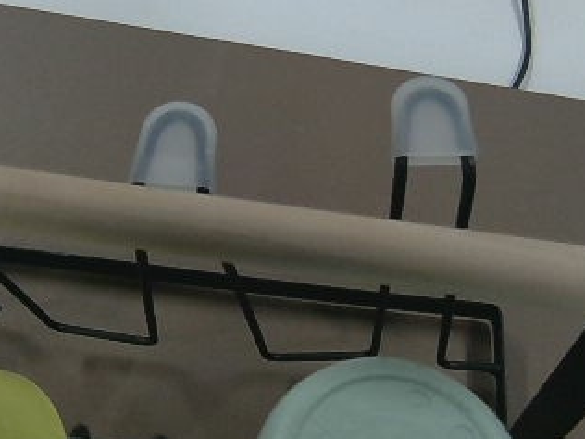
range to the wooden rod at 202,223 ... 7.0 inches
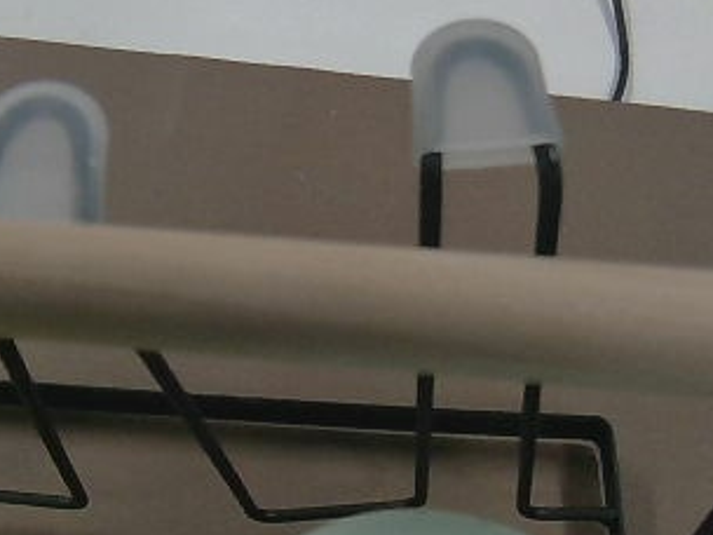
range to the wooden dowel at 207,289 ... 4.6 inches
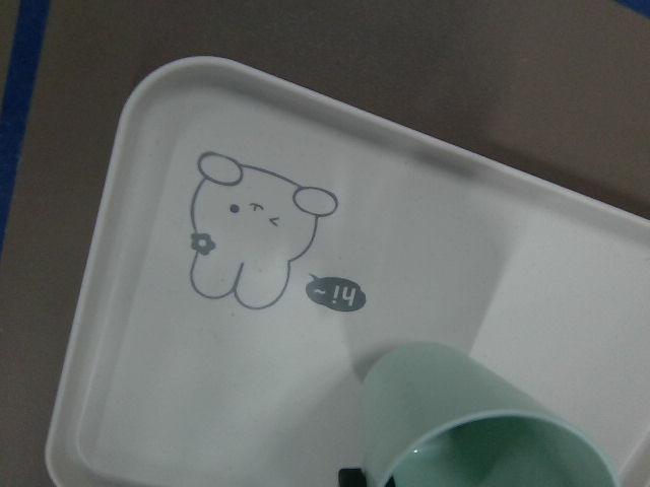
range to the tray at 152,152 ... 7.4 inches
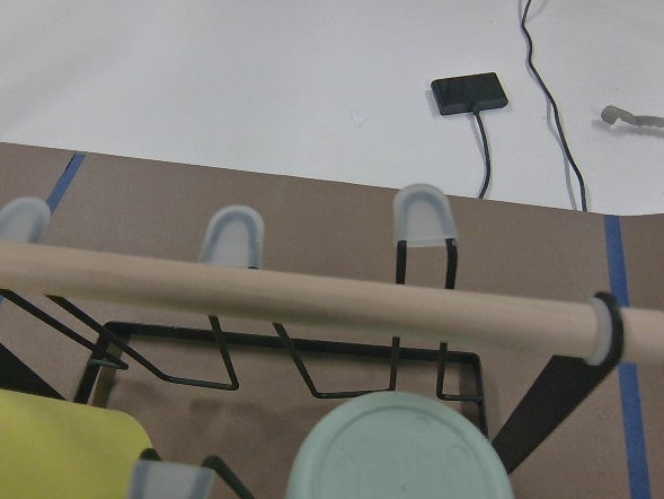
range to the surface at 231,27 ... 26.2 inches
